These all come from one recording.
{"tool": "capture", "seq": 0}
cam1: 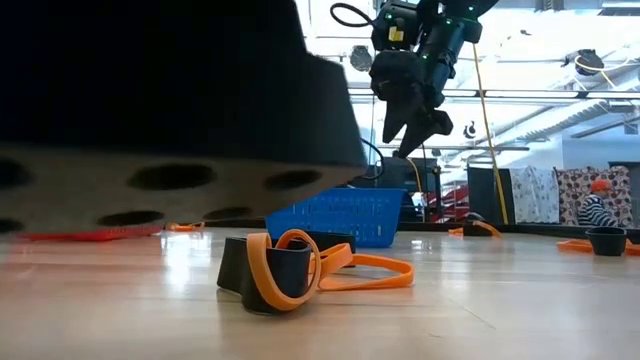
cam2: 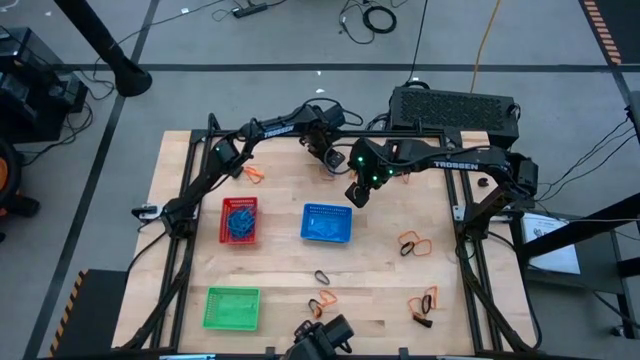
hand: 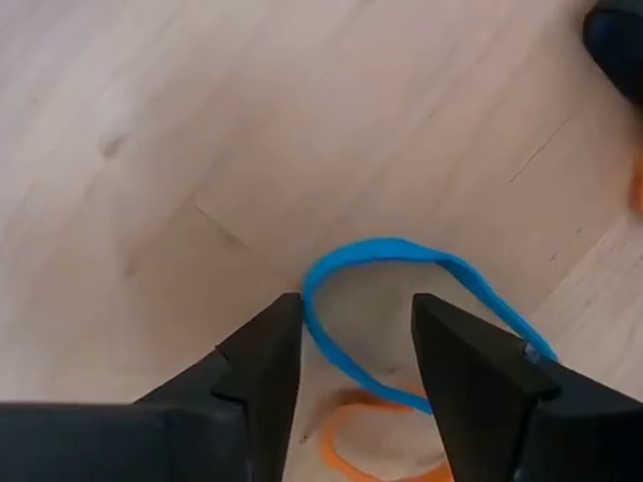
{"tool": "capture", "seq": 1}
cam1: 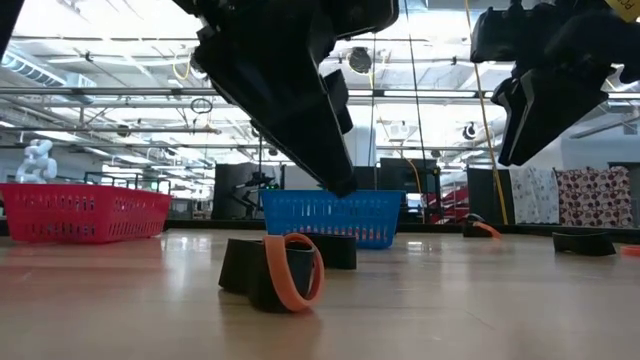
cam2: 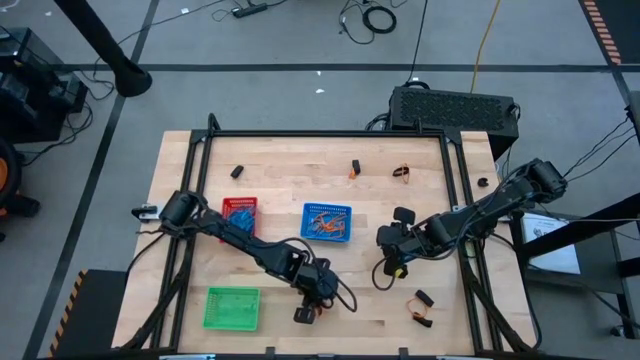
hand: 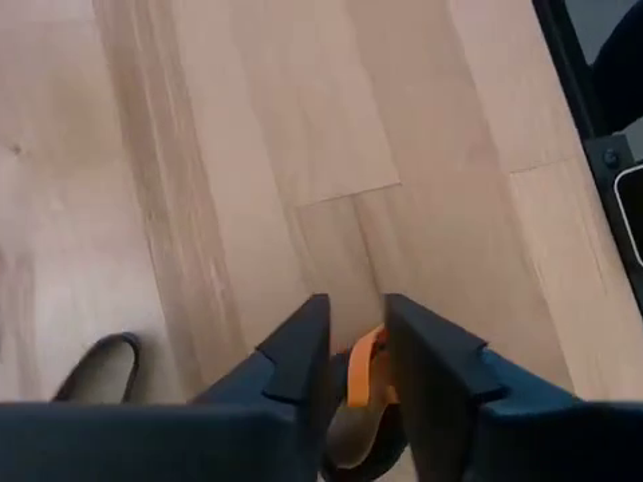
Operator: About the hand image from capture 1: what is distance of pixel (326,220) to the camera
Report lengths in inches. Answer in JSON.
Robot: {"answer_in": 6.2}
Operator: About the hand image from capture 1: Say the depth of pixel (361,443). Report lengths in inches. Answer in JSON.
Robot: {"answer_in": 5.3}
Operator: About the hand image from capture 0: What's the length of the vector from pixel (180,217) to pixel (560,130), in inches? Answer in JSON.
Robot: {"answer_in": 3.9}
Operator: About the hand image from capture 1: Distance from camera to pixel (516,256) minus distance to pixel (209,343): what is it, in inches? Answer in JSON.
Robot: {"answer_in": 1.4}
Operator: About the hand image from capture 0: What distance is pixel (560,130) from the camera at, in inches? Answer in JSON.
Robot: {"answer_in": 4.5}
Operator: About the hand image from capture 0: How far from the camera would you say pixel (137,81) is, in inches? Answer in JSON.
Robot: {"answer_in": 3.4}
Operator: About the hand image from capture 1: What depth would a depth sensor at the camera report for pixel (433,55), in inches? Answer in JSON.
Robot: {"answer_in": 7.2}
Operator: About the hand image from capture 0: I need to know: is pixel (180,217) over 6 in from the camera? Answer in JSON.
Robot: {"answer": false}
